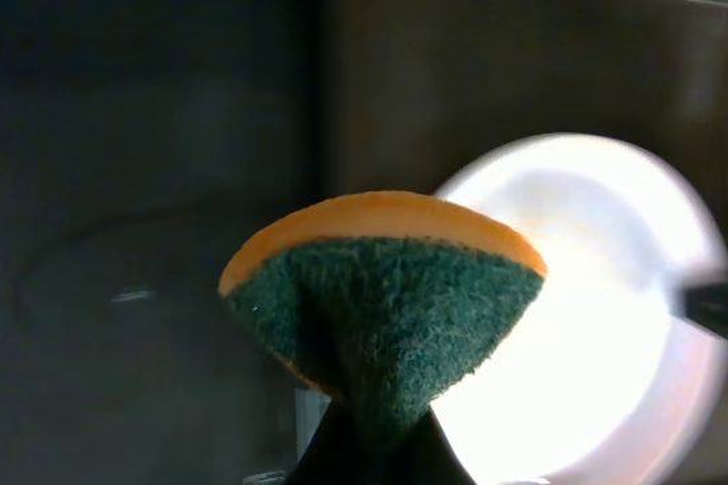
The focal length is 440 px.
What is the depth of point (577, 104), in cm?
21.2
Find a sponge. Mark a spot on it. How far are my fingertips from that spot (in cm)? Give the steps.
Where the fingertips would meet: pixel (379, 398), depth ≈ 9.5 cm
Sponge: pixel (380, 287), depth ≈ 7.0 cm
Ahead = object depth - fingertip depth = 7.0 - 9.5 = -2.5 cm
Right of the fingertips ≈ 0.0 cm
Down from the fingertips ≈ -2.7 cm
Total distance = √(ahead² + right² + down²) = √((-2.5)² + 0.0² + (-2.7)²) = 3.7 cm
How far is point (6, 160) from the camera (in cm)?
15.0
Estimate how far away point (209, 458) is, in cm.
17.9
